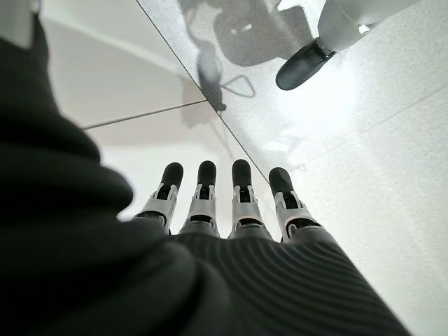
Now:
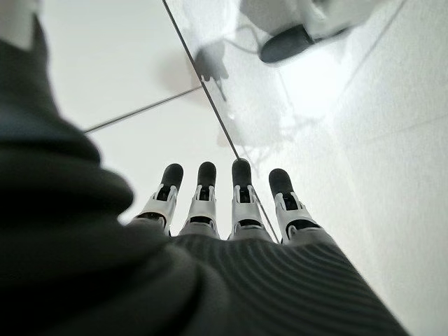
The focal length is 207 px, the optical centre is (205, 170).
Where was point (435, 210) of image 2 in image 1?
out of view
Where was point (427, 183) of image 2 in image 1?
out of view
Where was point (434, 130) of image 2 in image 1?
out of view
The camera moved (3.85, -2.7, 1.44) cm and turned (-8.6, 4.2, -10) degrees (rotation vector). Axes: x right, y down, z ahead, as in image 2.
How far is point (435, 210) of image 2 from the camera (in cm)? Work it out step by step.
Same point in image 1: out of view, so can't triangulate
Estimated depth ≈ 49.4 cm
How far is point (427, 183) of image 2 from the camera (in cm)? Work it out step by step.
Same point in image 1: out of view, so can't triangulate
Estimated depth ≈ 47.6 cm
